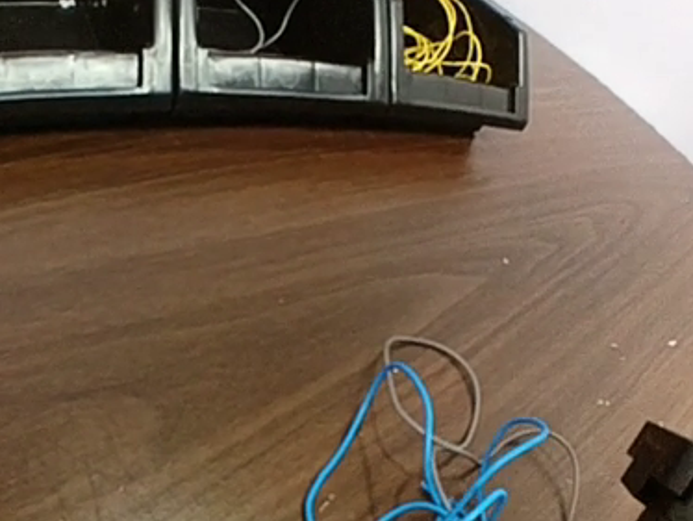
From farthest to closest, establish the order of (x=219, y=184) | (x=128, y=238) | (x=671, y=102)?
(x=671, y=102) > (x=219, y=184) > (x=128, y=238)

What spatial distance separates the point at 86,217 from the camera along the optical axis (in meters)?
0.237

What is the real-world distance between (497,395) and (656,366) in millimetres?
131

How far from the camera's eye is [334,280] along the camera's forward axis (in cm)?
26.4

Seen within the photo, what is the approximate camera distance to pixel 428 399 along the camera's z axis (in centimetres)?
22.9

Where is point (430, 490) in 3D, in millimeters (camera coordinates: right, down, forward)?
(30, 79, 204)

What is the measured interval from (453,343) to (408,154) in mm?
142

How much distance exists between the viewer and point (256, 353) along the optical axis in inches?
8.70

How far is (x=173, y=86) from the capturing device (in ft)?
0.870

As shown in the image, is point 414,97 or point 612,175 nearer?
point 414,97

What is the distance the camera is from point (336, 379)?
0.745ft

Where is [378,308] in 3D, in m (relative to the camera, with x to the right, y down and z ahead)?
(0.014, 0.020, 0.262)

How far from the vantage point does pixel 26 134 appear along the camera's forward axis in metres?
0.260

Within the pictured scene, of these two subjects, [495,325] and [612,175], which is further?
[612,175]

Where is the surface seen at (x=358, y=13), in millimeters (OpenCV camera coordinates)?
(9, -137, 331)

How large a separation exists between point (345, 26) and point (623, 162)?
1.017 feet

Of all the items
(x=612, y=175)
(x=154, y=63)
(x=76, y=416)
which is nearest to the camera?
(x=76, y=416)

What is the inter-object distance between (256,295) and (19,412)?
10.3 centimetres

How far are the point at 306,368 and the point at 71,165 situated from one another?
0.452 feet

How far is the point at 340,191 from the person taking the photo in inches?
12.32

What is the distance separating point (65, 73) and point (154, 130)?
0.063 meters

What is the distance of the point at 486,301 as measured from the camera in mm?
297

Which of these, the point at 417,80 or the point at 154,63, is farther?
the point at 417,80
